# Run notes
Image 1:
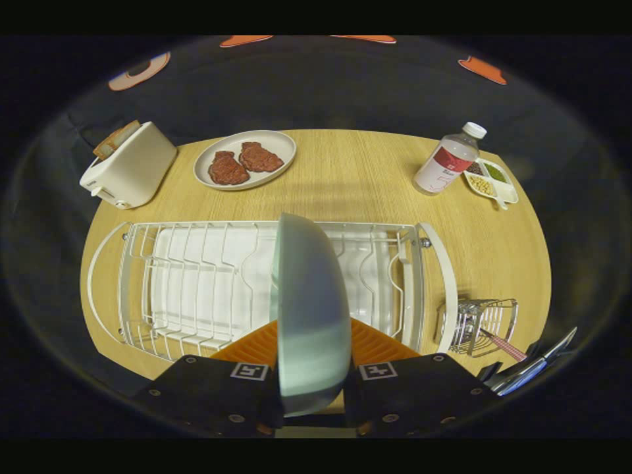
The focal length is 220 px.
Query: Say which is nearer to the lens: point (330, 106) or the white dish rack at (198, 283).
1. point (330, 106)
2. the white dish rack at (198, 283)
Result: 2
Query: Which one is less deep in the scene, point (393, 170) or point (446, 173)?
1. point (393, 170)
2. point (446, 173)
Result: 2
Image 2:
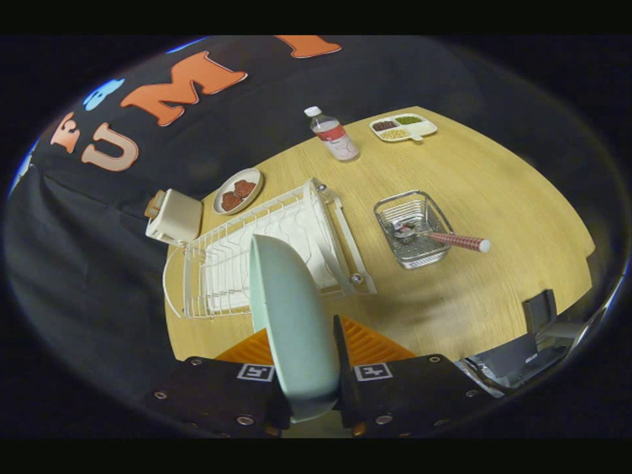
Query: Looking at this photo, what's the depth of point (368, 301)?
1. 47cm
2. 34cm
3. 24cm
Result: 2
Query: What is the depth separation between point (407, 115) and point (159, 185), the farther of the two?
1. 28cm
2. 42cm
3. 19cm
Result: 1
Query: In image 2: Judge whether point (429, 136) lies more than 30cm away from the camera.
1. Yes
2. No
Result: 1
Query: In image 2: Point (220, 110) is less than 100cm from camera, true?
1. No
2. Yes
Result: 2
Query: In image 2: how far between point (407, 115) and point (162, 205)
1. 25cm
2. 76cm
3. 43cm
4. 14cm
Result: 2
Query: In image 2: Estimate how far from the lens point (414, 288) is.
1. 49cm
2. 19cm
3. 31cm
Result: 3
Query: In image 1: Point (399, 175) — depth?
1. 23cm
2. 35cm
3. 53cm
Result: 2
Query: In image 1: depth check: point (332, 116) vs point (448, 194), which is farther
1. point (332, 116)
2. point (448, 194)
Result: 1
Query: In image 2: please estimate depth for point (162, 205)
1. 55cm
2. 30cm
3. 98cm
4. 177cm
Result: 1
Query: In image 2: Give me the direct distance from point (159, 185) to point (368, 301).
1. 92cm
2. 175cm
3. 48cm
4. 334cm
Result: 1
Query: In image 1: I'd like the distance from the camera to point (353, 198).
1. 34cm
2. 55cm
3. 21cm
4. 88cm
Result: 1
